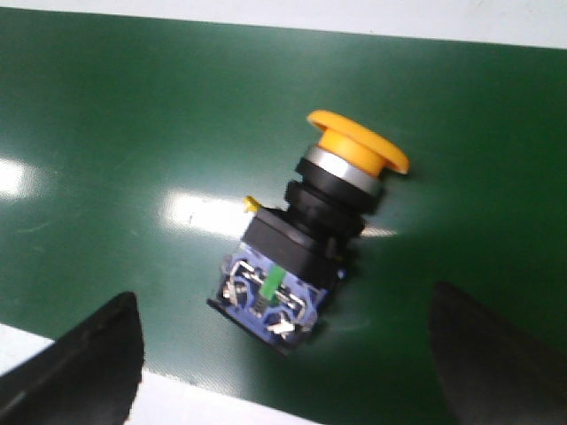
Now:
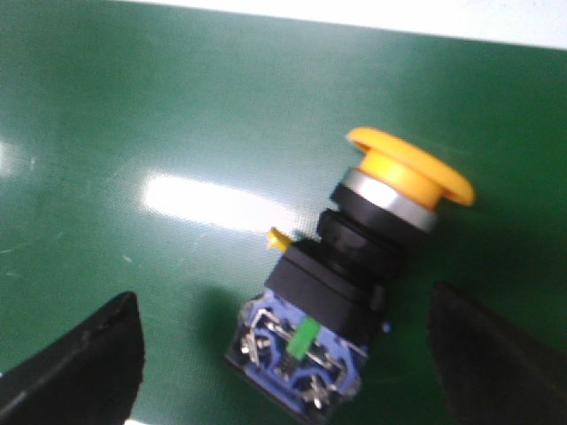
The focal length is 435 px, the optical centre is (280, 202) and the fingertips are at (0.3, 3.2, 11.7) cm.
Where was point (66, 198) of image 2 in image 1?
[82, 184]
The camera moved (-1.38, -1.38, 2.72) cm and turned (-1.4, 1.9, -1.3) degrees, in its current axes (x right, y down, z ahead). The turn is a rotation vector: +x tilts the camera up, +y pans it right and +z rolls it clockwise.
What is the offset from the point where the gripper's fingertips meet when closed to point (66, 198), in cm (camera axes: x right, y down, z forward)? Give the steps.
In image 1: (82, 184)
Lens distortion: small
With the camera's turn undone = (82, 184) rotated by (1.4, -1.9, 1.3) degrees = (65, 168)
Parallax in y = 168 - 198 = -30 px
Pixels from centre = 168 - 202 = -34 px
Depth = (focal length * move down - pixels from centre * move ahead) / parallax = (435 * (-1.38) - (-34) * 2.72) / (-30) = (-600.3 - (-92.48)) / (-30) = -507.82 / (-30) = 16.9 cm
Right of the camera = (x - centre x) * depth / focal length = (66 - 280) * 16.9 / 435 = -8.3 cm
Down from the camera = (y - centre y) * depth / focal length = (198 - 202) * 16.9 / 435 = -0.2 cm
Offset = (right, down, depth) - fingertips = (-8.3, -0.2, 16.9) - (0.3, 3.2, 11.7) = (-8.6, -3.4, 5.2) cm
Between the fingers? no
